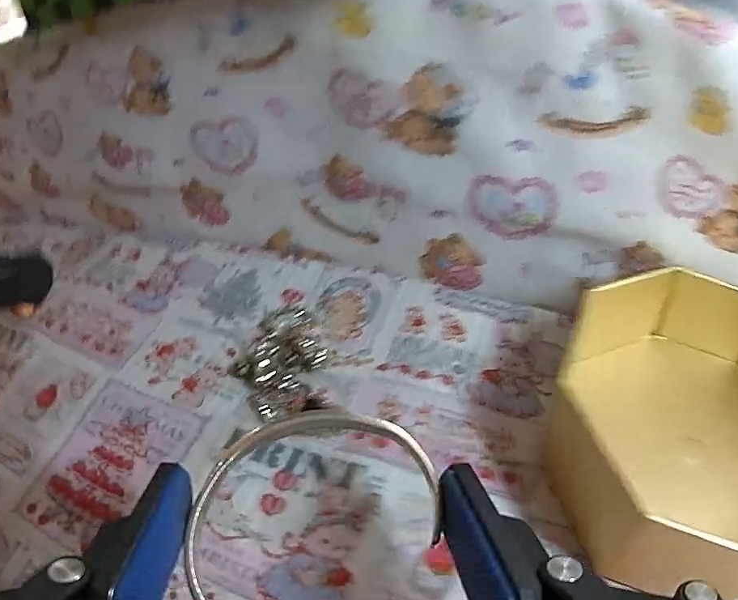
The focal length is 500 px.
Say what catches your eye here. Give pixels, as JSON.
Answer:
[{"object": "thin silver open bangle", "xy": [311, 531]}]

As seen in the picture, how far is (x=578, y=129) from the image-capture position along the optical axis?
6.41 inches

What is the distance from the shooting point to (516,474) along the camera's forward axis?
0.524 feet

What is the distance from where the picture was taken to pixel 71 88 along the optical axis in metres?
0.215

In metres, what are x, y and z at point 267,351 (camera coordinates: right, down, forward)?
(-0.043, 0.022, 0.205)

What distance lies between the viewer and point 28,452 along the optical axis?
16.2cm

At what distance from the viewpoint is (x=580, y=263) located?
199mm

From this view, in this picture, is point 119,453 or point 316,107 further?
point 316,107

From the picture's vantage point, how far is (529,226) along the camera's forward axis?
0.197 meters

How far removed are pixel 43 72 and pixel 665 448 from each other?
0.349 m

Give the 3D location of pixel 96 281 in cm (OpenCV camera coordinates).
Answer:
(-14.6, -1.3, 23.9)

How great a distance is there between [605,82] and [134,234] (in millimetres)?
257

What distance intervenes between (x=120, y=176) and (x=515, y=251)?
21.2 centimetres

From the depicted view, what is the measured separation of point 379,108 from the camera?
0.183 m

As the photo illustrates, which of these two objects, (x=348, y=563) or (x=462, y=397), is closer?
(x=348, y=563)

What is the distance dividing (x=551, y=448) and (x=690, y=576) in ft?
0.216

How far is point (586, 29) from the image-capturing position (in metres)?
0.137

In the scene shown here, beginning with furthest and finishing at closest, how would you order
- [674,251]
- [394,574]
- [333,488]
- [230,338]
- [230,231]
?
[230,231]
[230,338]
[674,251]
[333,488]
[394,574]
